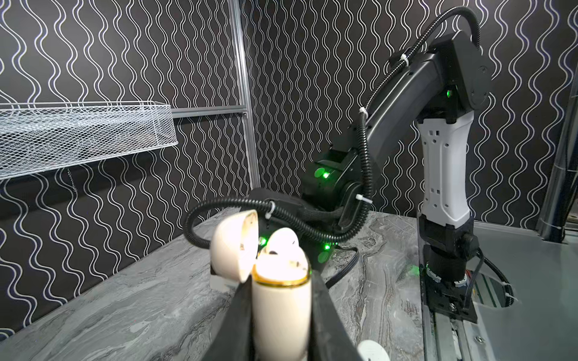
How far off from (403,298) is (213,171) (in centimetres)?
75.9

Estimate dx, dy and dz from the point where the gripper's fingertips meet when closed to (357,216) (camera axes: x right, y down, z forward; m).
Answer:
(0.083, -0.001, 0.133)

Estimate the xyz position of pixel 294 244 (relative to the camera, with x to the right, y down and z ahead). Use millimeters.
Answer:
(4, 30, 85)

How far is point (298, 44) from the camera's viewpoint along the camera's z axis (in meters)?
0.785

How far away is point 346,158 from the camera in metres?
0.246

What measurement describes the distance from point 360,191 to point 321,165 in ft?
0.200

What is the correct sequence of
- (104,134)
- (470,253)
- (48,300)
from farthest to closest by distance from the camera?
(48,300)
(104,134)
(470,253)

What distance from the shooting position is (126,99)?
598 millimetres

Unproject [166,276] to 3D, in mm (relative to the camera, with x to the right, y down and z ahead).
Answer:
(-309, 266, 530)

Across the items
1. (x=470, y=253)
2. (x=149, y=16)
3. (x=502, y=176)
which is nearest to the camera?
(x=470, y=253)

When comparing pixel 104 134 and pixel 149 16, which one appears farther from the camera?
pixel 149 16

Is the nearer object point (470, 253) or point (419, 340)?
point (419, 340)

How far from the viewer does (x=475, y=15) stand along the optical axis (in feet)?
1.707

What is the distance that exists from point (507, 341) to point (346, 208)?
1.245 feet

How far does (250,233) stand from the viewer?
0.087 m

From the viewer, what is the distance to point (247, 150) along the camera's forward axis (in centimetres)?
104.5

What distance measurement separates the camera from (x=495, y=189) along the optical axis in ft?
1.945

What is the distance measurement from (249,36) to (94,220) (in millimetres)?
851

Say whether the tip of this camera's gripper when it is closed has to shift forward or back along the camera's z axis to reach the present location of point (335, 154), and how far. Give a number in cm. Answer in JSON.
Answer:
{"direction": "forward", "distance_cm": 17.3}

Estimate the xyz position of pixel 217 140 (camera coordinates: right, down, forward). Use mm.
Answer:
(-292, -117, 888)

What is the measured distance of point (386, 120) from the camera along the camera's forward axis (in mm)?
263

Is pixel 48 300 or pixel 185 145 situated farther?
pixel 185 145

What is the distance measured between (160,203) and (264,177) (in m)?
0.499

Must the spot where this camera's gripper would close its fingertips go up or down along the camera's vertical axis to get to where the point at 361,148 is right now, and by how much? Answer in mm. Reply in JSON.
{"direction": "up", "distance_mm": 73}

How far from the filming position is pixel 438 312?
0.379 metres

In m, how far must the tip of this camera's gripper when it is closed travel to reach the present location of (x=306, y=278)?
0.029

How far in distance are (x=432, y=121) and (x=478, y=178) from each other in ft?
1.448
